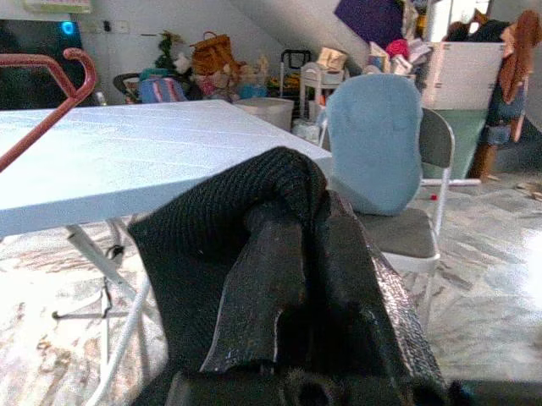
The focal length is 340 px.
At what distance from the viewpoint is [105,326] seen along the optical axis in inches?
39.65

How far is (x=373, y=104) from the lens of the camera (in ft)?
3.465

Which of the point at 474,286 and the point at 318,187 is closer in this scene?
the point at 318,187

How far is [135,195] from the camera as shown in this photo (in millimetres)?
479

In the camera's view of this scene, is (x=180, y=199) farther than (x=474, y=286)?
No

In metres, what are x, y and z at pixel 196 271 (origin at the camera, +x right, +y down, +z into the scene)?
(-0.022, 0.022, 0.103)

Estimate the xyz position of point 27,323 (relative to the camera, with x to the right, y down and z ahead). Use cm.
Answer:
(-81.9, 41.9, 115.3)

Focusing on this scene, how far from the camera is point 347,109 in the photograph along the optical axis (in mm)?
1079

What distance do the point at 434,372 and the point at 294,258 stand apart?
3.4 centimetres

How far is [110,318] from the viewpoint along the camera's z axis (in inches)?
46.41

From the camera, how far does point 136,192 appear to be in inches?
18.84

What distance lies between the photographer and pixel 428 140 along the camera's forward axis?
3.518 feet

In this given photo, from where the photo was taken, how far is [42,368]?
39.57 inches

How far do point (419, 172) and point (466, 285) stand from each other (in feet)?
2.133

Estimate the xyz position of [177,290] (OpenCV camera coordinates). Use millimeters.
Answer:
(-29, 29, 107)

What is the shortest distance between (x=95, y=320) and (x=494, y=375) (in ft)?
4.196

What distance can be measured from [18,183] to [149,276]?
0.501 metres

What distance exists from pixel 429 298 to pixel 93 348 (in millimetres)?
1044

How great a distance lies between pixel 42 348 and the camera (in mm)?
1064

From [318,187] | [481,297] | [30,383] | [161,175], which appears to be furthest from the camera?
[481,297]

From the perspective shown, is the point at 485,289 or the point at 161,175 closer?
the point at 161,175

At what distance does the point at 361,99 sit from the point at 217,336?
1.103 m

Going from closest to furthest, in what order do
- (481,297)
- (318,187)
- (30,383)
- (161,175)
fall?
(318,187) < (161,175) < (30,383) < (481,297)
